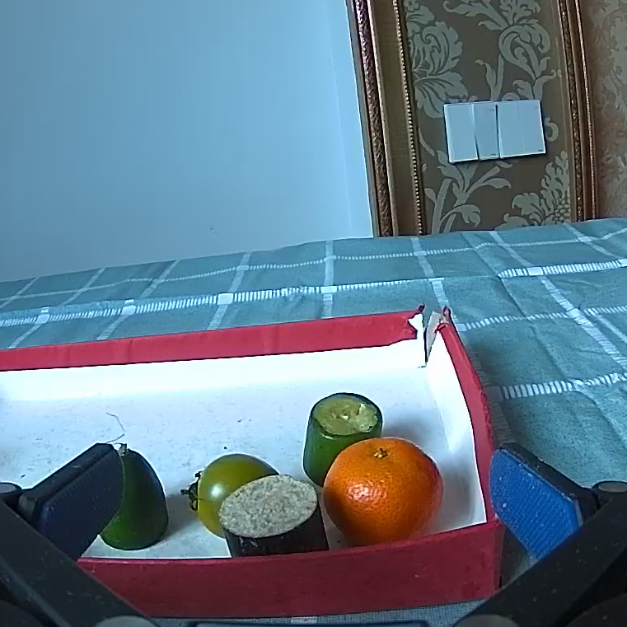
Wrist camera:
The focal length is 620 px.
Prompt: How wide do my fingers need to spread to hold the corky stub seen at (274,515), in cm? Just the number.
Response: 3.3

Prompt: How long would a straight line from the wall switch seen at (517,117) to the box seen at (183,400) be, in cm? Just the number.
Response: 76.4

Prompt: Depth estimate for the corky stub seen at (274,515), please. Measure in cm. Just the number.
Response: 19.3

